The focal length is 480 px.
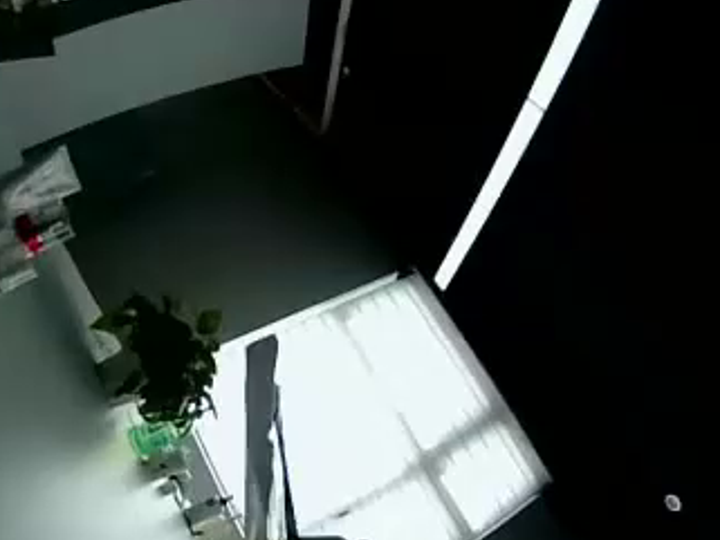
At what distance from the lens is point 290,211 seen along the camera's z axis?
132.39 inches

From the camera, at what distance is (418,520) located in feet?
7.949

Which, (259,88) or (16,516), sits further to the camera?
(259,88)

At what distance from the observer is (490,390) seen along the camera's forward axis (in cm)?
301.5

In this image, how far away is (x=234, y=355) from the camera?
107.63 inches

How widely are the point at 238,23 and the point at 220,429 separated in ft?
8.515

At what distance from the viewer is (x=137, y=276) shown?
2.763 meters

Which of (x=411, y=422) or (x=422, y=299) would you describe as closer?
(x=411, y=422)

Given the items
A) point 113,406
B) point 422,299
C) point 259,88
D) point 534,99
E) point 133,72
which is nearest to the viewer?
point 113,406

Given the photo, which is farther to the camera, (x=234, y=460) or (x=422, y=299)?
(x=422, y=299)

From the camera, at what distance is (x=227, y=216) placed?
318.5 centimetres

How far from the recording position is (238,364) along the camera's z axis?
271.3 cm

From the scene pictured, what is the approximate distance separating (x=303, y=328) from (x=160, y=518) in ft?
6.558

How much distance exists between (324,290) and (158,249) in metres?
1.129

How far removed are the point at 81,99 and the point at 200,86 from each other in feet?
2.783

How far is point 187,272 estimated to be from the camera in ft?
9.454

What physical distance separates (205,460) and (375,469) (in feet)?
3.198

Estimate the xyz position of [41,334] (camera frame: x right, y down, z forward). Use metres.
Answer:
(-0.555, 0.097, 0.689)

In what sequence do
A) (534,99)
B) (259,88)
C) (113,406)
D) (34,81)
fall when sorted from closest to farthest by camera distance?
1. (113,406)
2. (534,99)
3. (34,81)
4. (259,88)

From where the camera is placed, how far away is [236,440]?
8.013 ft

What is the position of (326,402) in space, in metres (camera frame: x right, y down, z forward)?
(-0.195, 0.779, 2.717)

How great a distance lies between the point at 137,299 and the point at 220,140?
2669 mm

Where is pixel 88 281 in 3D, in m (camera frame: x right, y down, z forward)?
(-1.701, 0.024, 2.643)
